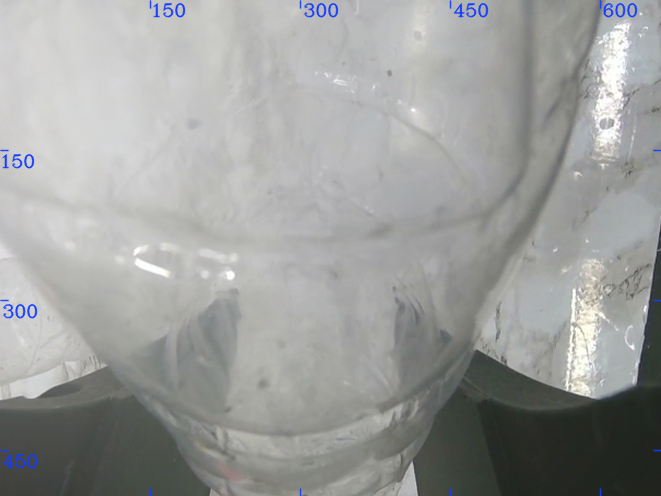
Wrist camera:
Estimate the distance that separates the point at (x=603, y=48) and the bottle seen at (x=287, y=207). about 21.0 centimetres
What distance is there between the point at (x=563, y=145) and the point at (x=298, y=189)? about 16.5 centimetres
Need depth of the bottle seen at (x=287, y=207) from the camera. about 30.5 centimetres
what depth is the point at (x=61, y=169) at about 36.0 centimetres
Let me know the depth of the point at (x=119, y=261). about 34.0 centimetres
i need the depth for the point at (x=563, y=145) about 24.2 centimetres
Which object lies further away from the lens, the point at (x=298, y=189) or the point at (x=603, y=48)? the point at (x=298, y=189)
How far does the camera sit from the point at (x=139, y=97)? about 33.4 centimetres
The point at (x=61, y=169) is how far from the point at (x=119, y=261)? about 9.8 centimetres
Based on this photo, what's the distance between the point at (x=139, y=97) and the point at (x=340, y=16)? about 16.8 centimetres
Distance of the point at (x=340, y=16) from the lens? about 28.0 centimetres
